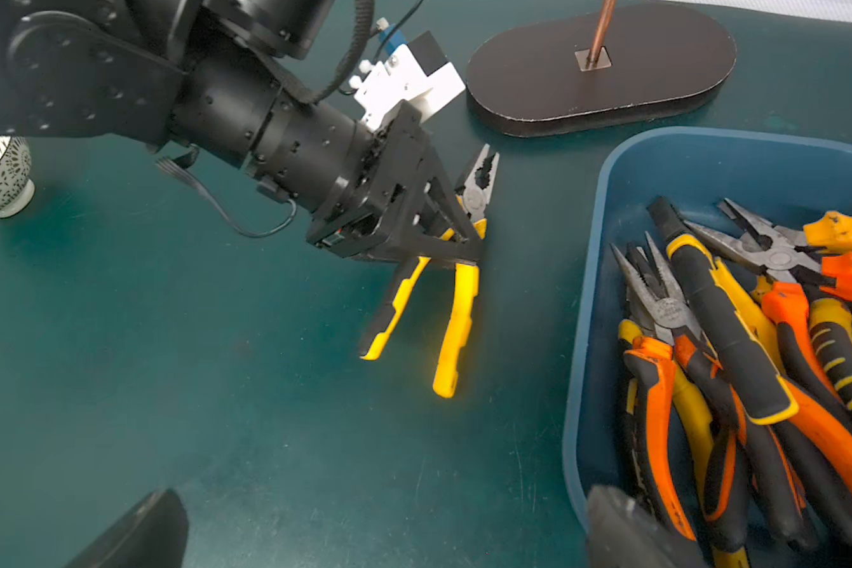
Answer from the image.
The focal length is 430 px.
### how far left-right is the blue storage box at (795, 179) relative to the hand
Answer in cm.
right by 26.4

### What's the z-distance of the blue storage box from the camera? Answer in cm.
27.3

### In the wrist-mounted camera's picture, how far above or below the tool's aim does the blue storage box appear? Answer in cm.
up by 1.8

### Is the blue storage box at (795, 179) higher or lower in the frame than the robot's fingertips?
higher

